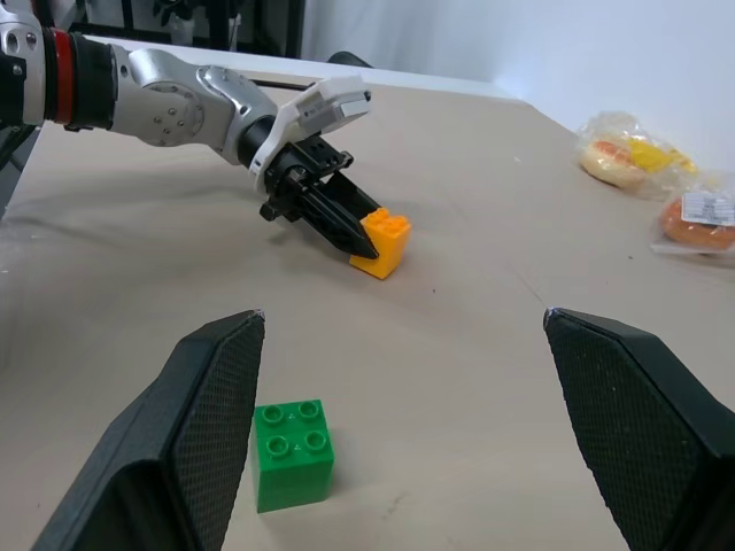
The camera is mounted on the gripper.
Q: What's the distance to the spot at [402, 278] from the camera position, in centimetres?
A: 35.1 centimetres
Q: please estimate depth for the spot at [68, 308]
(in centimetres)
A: 26.6 centimetres
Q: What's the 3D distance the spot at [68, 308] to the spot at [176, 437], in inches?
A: 10.0 inches
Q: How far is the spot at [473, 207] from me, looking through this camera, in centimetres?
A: 47.5 centimetres
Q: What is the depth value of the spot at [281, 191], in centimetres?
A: 33.6 centimetres
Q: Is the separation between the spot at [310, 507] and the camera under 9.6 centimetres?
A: no
